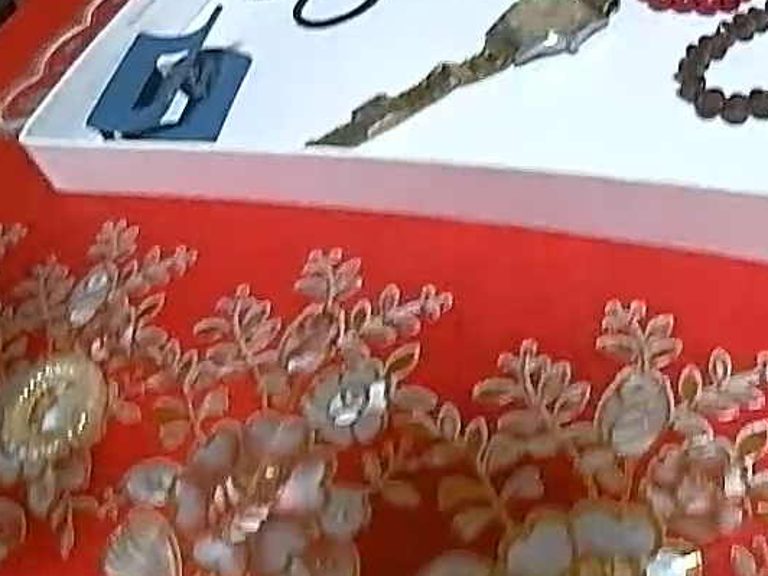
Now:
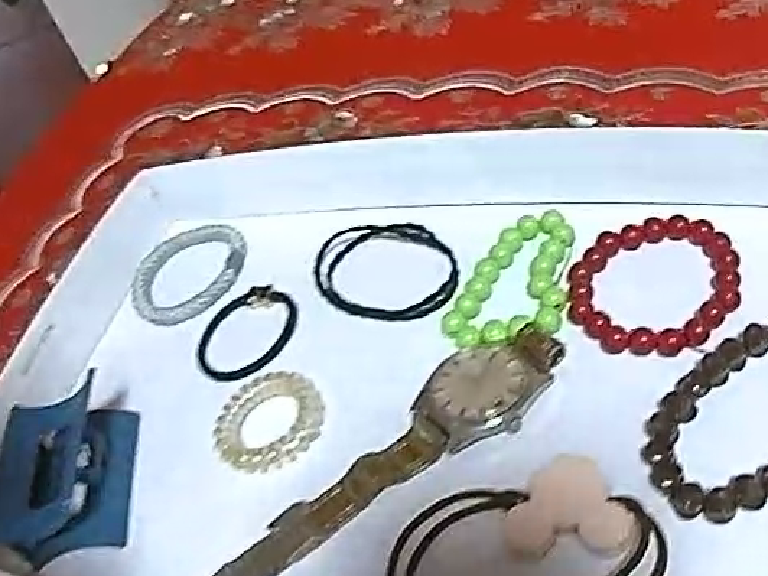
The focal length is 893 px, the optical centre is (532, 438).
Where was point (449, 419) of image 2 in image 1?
[519, 36]
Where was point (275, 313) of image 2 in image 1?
out of view
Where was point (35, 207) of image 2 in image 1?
out of view
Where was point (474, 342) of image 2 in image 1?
out of view
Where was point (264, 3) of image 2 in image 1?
out of view
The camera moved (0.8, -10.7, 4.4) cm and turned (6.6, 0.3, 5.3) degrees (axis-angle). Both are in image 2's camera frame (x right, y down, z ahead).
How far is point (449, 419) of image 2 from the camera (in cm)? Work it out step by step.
Match in image 1: (519, 36)
Lens distortion: too large to triangulate
Depth: about 28.3 cm
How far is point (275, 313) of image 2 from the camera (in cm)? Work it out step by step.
Match in image 1: out of view, so can't triangulate
Depth: about 34.6 cm
